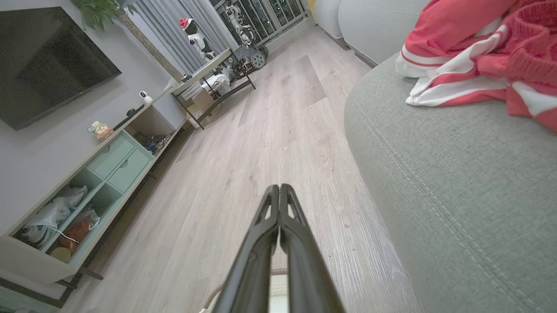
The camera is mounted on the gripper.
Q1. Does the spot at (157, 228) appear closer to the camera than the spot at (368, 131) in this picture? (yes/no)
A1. no

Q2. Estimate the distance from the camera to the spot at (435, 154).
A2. 9.4 inches

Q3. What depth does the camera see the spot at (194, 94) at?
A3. 92.1 inches

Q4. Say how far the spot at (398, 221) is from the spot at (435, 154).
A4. 3.4 inches

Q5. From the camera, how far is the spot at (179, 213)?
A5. 49.6 inches

